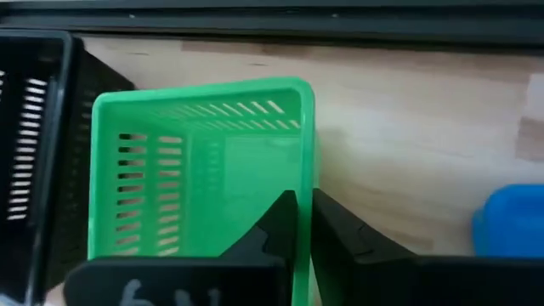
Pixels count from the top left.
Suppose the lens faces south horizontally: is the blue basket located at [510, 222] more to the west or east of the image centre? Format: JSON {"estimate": "west"}
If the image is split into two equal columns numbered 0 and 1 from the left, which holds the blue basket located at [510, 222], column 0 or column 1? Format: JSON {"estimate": "column 1"}
